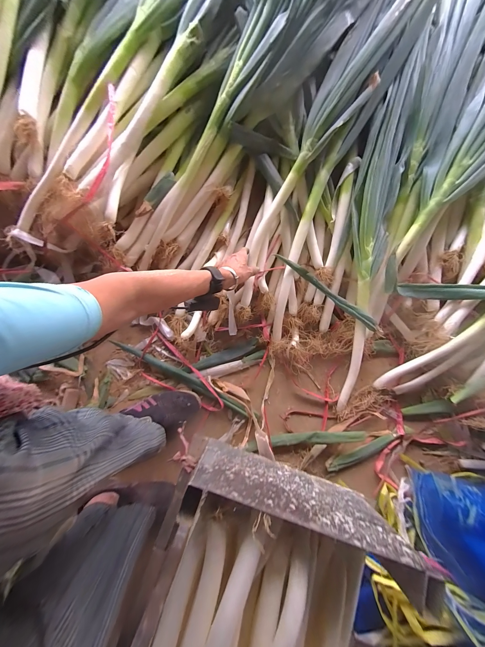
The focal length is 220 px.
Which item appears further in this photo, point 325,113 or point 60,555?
point 325,113

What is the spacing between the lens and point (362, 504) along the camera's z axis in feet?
1.159

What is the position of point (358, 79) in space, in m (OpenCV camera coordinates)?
(0.246, -0.519, 0.475)

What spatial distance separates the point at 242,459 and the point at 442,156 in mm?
782

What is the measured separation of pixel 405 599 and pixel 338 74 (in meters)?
1.132

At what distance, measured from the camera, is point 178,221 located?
57.8 cm

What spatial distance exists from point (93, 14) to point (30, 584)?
103.8 cm

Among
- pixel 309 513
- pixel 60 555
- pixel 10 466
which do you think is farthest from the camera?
pixel 60 555

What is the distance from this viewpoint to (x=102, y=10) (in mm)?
487

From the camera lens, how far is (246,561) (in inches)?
10.27

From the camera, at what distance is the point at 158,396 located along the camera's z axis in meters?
0.575

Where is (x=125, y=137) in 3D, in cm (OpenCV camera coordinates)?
(-24.6, -38.9, 46.9)

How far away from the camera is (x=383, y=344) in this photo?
0.603m

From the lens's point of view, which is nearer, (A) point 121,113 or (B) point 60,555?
(B) point 60,555

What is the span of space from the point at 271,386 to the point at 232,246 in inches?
15.60

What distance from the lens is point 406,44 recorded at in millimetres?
475

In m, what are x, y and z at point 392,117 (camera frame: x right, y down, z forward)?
(0.337, -0.462, 0.502)

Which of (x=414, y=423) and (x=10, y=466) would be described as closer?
(x=10, y=466)

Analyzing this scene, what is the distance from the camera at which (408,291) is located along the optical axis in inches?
21.87

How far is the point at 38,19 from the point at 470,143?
38.05 inches

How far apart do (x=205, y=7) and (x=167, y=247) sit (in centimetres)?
49.1

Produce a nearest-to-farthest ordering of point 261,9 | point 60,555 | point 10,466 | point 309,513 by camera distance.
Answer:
point 10,466 < point 309,513 < point 60,555 < point 261,9

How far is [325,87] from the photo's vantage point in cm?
50.4
